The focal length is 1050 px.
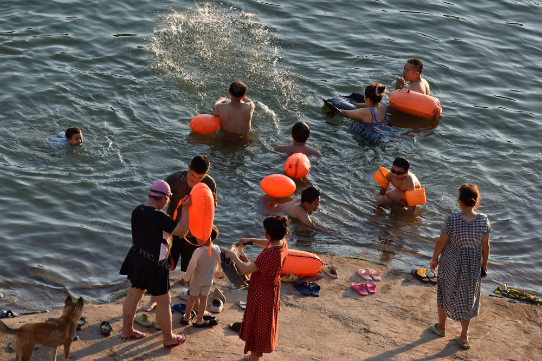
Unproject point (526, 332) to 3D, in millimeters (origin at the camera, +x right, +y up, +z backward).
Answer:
(3249, -1936, -13391)

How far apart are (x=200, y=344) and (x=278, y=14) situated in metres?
23.2

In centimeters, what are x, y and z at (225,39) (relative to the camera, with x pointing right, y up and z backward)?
(-124, 387, -2894)

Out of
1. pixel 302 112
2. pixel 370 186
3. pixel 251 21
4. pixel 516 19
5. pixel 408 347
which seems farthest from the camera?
pixel 516 19

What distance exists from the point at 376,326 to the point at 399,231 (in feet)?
18.6

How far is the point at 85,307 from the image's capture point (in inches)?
480

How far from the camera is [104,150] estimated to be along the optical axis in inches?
798

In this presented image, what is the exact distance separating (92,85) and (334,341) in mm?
13562

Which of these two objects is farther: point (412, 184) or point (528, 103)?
point (528, 103)

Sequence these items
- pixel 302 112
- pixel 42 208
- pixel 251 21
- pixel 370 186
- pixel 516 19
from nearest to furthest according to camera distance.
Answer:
pixel 42 208 → pixel 370 186 → pixel 302 112 → pixel 251 21 → pixel 516 19

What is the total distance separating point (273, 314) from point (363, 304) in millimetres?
3410

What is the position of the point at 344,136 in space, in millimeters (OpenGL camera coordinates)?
(1683, 1011, -23969)

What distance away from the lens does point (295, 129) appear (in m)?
21.0

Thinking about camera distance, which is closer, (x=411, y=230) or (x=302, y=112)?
(x=411, y=230)

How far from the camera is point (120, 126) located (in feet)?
71.6

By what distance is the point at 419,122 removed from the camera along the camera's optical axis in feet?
84.5

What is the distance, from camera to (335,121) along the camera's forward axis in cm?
2502

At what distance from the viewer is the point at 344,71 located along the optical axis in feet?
94.4

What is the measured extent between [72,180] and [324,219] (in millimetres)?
4472

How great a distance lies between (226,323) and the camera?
12.2 metres

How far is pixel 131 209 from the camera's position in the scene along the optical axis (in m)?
17.7

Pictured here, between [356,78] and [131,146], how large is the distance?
9203 millimetres

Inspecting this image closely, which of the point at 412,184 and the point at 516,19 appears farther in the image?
the point at 516,19
